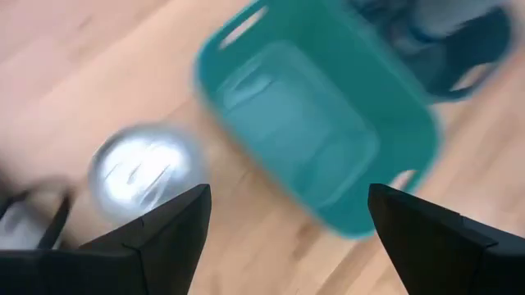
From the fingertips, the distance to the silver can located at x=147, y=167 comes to 82mm.
